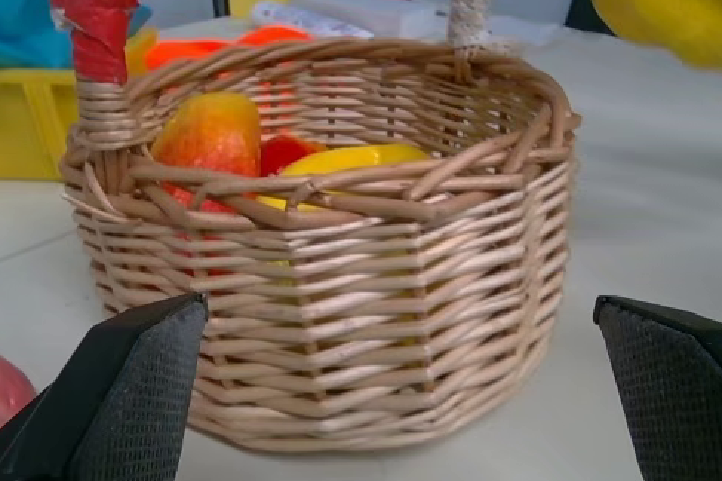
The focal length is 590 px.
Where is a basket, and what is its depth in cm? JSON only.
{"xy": [384, 308], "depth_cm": 17.4}
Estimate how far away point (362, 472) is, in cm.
20.6
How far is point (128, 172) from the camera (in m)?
0.17
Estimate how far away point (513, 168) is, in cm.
17.4
